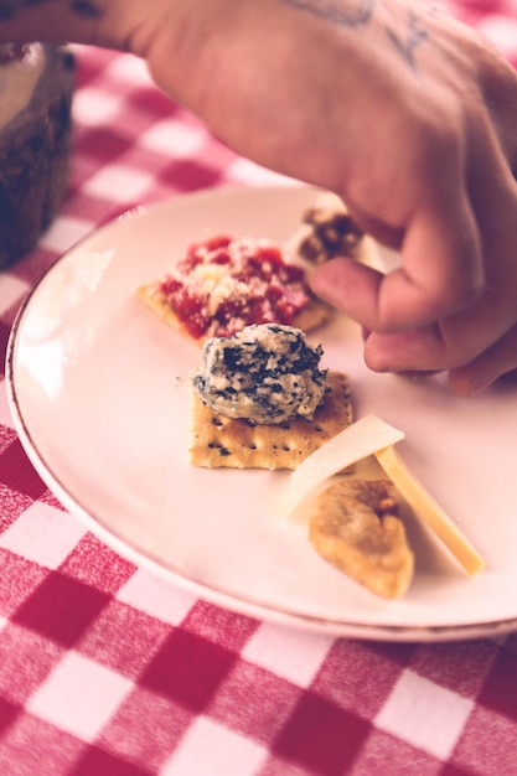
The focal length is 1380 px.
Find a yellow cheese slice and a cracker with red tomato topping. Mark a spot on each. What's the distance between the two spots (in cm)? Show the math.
Yellow cheese slice: pixel (429, 510), depth ≈ 37.3 cm
Cracker with red tomato topping: pixel (233, 290), depth ≈ 45.0 cm
Offset across the image ≈ 8.4 cm
Depth offset = 45.0 - 37.3 = 7.7 cm
Distance = sqrt(offset across the image^2 + depth offset^2) = sqrt(8.4^2 + 7.7^2) = 11.4 cm
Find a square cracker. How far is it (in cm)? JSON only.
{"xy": [169, 315], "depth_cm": 45.3}
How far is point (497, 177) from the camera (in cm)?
36.1
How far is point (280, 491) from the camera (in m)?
0.393
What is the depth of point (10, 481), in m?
0.413
